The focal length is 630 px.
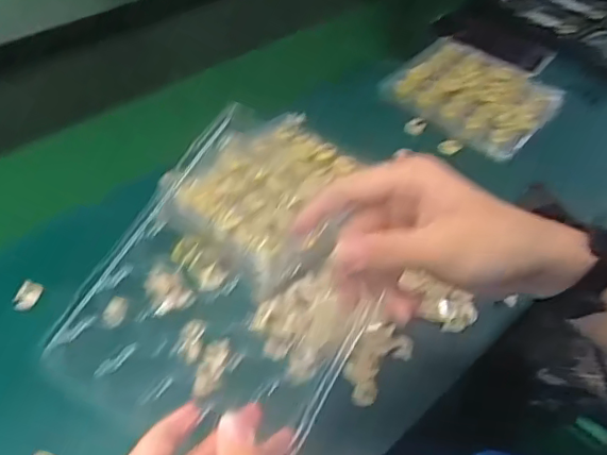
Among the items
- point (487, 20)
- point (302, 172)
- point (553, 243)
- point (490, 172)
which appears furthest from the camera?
point (487, 20)

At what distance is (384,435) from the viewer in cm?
46.1

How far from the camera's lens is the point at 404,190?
0.388 m

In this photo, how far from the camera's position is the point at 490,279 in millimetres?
392

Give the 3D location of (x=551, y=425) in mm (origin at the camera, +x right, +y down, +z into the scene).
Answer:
(255, 204, 649)

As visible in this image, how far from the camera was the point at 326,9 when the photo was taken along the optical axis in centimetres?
105.7

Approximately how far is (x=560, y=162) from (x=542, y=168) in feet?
0.079

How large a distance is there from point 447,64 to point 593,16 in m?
0.348

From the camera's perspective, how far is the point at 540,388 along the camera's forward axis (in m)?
0.658

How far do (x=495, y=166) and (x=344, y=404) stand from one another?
0.338m

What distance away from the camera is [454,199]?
0.382 meters

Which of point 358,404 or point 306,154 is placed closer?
point 358,404

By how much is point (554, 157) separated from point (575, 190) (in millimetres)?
43

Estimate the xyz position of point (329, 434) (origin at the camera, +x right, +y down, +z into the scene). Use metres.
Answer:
(0.018, 0.150, 0.457)

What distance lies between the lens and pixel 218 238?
540 mm

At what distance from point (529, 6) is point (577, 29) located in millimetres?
77

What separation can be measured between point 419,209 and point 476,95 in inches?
14.97

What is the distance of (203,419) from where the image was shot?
33.3 cm

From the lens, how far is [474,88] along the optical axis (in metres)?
0.730

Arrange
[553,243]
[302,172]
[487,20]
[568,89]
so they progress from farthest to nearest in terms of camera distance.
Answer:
[487,20], [568,89], [302,172], [553,243]

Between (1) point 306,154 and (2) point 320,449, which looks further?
(1) point 306,154

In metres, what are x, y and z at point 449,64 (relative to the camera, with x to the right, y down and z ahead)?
(0.178, -0.199, 0.770)

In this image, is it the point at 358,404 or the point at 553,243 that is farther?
the point at 358,404
